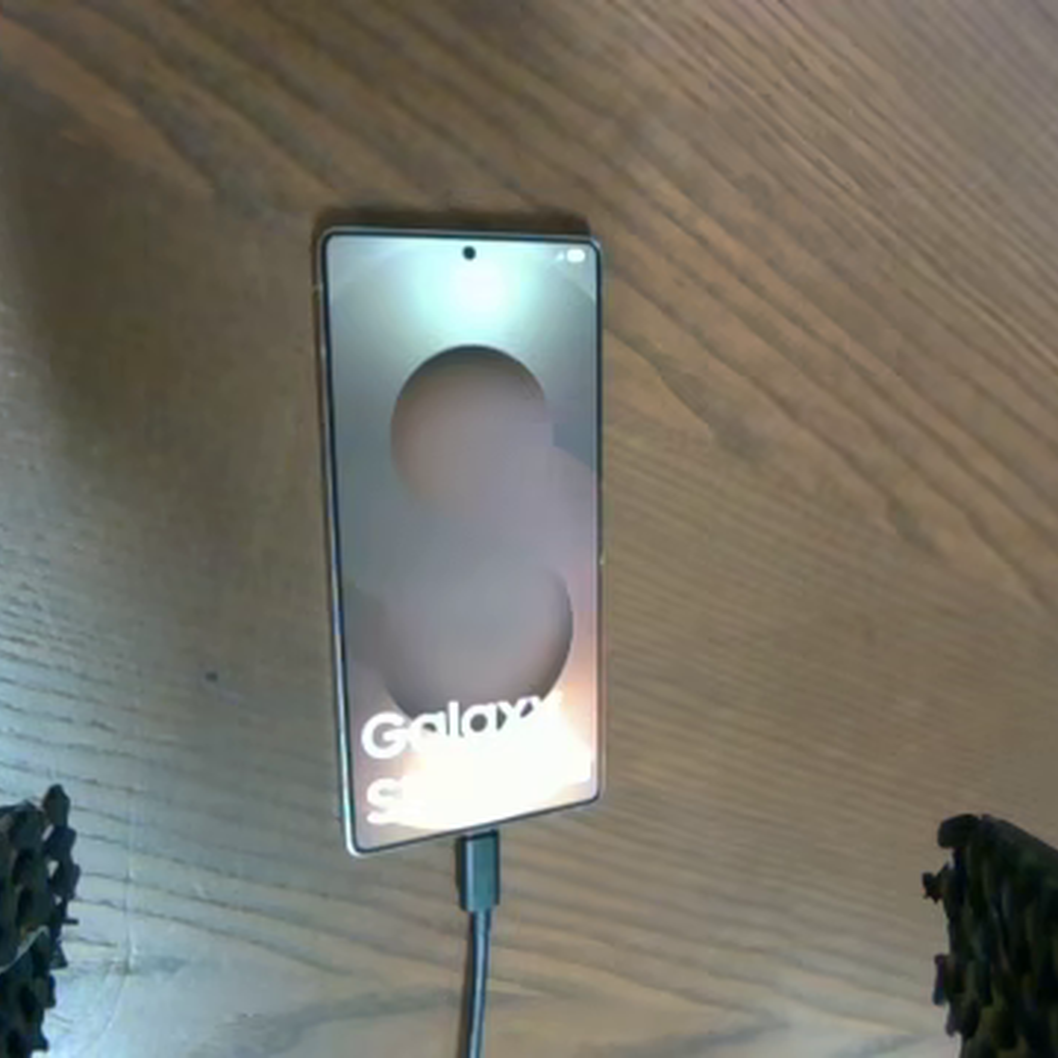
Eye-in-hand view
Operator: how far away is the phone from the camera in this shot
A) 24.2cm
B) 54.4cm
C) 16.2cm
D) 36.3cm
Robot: A
